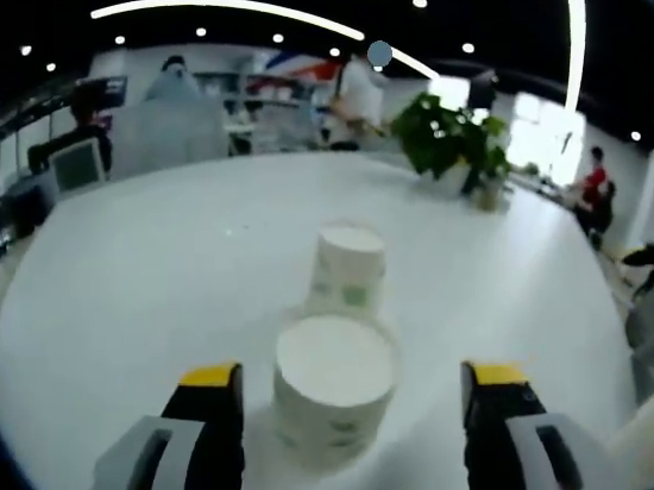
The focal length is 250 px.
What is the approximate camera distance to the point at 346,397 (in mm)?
78

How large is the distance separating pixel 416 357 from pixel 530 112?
17.814ft

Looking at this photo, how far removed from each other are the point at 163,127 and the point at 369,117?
108.4 centimetres

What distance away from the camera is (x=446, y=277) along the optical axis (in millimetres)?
302

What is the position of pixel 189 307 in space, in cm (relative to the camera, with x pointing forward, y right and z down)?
(21.4, -13.4, 5.8)

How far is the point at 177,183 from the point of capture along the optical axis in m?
0.570

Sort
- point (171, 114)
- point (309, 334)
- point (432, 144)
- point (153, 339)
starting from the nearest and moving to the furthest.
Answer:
point (309, 334)
point (153, 339)
point (432, 144)
point (171, 114)

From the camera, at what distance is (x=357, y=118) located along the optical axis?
127.4 centimetres

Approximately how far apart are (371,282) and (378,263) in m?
0.015

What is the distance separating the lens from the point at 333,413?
0.077 m

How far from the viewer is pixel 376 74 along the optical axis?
1.285 meters

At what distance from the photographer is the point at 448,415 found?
138mm

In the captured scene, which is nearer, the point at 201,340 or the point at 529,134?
the point at 201,340

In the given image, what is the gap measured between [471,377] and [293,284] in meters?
0.209

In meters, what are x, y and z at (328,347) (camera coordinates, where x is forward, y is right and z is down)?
(0.098, 0.000, 0.042)

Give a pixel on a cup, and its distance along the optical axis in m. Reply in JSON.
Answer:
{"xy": [332, 390], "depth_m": 0.080}

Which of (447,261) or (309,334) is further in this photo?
(447,261)

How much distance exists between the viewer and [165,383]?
14.0 cm
